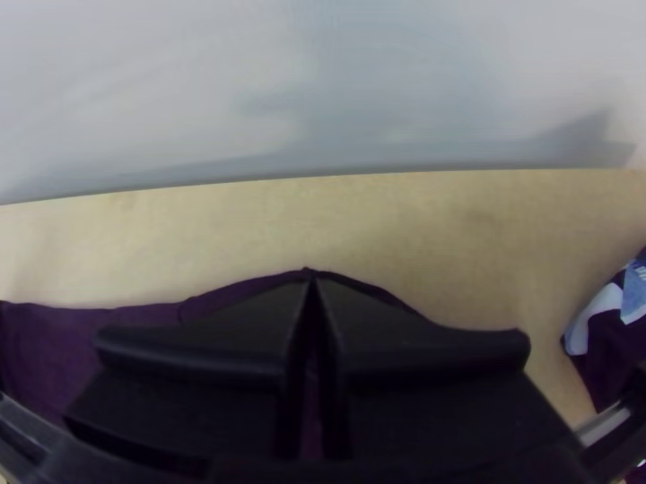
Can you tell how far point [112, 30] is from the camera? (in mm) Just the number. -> 135
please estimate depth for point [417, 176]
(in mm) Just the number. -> 213
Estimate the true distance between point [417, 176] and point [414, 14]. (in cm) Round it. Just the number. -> 11
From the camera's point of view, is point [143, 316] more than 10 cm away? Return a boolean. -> True
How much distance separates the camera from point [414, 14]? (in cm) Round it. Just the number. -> 15
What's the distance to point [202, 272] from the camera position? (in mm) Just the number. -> 208
